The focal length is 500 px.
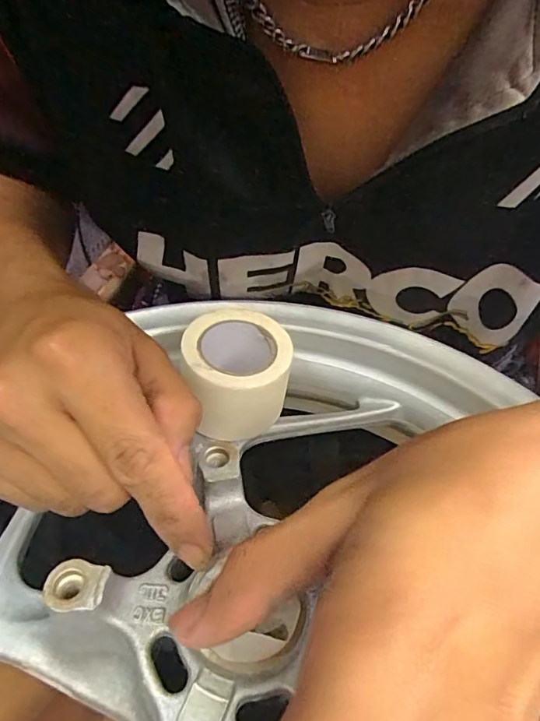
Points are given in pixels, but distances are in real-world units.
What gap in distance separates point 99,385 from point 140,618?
8.5 cm

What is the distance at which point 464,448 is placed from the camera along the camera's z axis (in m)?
0.136

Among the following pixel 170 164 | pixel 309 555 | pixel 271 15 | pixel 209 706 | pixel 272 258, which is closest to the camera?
pixel 309 555

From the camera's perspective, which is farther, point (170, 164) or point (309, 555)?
point (170, 164)

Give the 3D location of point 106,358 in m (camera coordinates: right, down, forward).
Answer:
(-0.056, -0.001, 0.170)

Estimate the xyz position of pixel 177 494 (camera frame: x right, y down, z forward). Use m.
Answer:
(-0.032, 0.046, 0.171)

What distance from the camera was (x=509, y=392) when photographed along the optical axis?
27.2 cm

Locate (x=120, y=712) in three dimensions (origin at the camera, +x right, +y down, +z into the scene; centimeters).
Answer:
(-5.7, 13.3, 18.9)

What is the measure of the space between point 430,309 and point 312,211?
0.094 meters

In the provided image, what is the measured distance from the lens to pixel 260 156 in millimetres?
226

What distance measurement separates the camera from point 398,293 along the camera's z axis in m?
0.278

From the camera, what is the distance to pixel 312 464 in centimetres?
36.0

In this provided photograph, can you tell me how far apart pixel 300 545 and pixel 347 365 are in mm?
186

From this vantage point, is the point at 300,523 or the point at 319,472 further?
the point at 319,472

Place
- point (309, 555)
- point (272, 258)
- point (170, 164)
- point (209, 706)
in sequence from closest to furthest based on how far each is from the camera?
point (309, 555), point (209, 706), point (170, 164), point (272, 258)

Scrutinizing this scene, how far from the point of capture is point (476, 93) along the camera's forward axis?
0.164 metres

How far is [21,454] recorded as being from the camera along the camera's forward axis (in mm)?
175

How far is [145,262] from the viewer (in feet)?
1.020

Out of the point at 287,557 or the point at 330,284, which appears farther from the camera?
the point at 330,284

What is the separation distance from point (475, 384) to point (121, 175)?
0.749ft

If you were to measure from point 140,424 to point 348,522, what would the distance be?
0.249 ft

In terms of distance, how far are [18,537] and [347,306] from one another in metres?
0.220

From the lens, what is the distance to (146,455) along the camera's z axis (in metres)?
0.166
